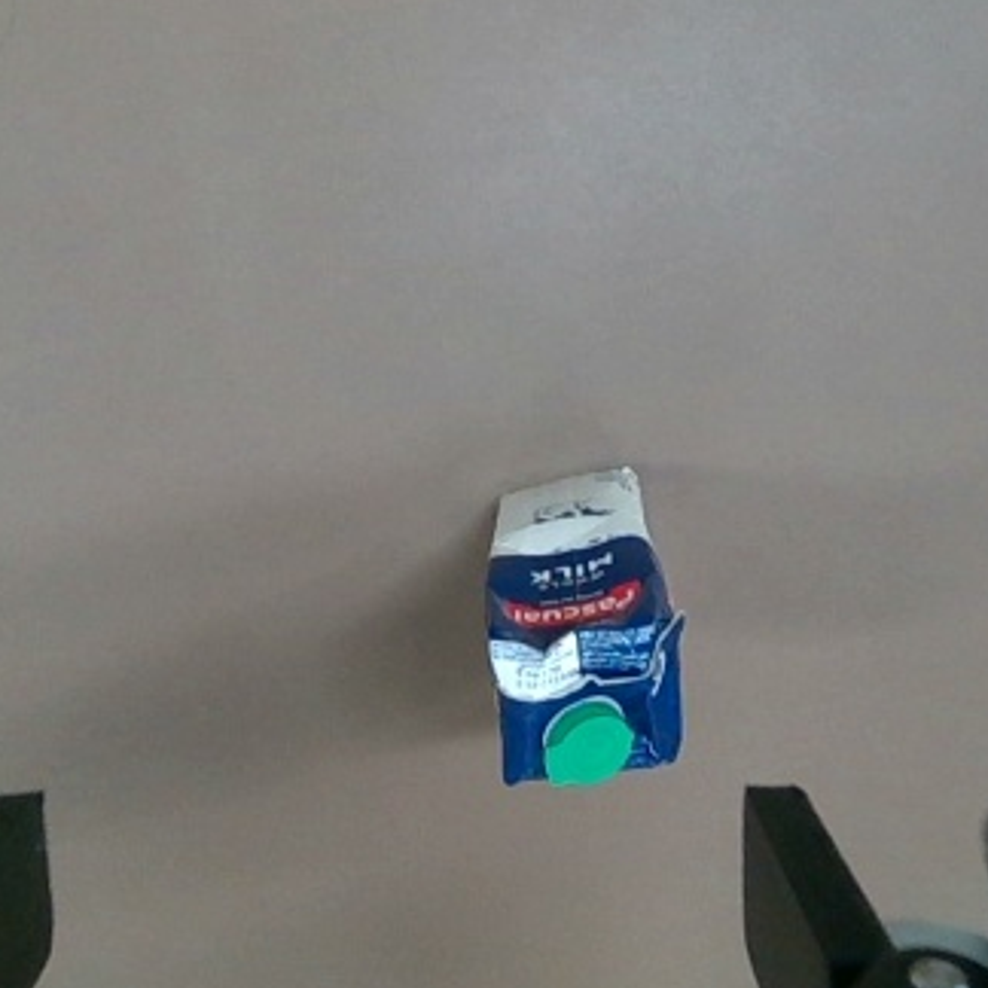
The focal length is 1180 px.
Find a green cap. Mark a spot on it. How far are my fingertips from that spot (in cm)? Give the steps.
Where the fingertips would meet: at (395, 809), depth ≈ 16.4 cm
Green cap: at (593, 739), depth ≈ 43.7 cm
Forward = object depth − fingertip depth = 43.7 − 16.4 = 27.3 cm
Right of the fingertips ≈ 5.5 cm
Down from the fingertips ≈ 7.4 cm
Total distance = √(forward² + right² + down²) = √(27.3² + 5.5² + 7.4²) = 28.8 cm
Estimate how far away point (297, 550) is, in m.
0.642
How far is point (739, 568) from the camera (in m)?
0.634
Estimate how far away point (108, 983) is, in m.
0.669
